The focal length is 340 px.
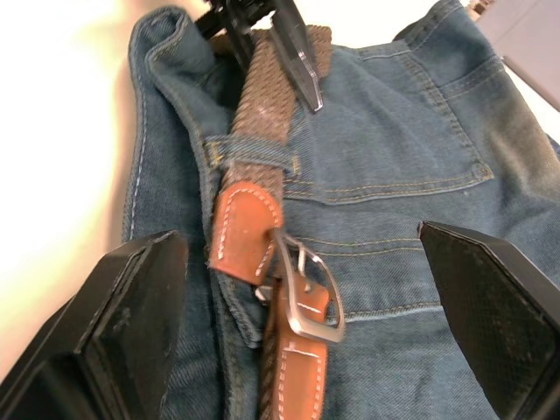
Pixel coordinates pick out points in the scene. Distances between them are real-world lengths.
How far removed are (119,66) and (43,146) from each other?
73 millimetres

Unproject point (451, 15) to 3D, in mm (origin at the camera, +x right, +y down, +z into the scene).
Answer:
(154, -172, 307)

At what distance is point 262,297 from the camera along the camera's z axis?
13.8 cm

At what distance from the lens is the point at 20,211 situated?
14.6 centimetres

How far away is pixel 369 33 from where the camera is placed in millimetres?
354

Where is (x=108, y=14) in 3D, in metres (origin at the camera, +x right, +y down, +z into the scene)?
(-0.116, -0.128, 0.229)

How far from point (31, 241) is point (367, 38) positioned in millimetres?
335

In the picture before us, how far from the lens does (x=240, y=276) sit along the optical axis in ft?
0.45

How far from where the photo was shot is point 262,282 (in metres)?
0.14

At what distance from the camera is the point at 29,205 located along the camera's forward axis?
148mm

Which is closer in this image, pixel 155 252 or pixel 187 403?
pixel 155 252

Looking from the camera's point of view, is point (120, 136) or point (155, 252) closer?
point (155, 252)

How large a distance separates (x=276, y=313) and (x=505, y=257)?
3.33 inches

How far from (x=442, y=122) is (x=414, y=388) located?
228 mm

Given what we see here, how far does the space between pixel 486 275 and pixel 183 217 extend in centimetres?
12.1

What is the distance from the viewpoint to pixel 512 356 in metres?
0.06

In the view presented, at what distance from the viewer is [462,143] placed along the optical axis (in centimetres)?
29.7

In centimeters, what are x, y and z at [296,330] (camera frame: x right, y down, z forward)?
(0.6, 4.5, 12.3)

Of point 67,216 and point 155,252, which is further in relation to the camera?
point 67,216

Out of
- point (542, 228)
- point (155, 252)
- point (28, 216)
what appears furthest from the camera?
point (542, 228)

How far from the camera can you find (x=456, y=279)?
0.272ft

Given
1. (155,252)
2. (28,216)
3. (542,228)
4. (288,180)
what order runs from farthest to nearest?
(542,228), (288,180), (28,216), (155,252)
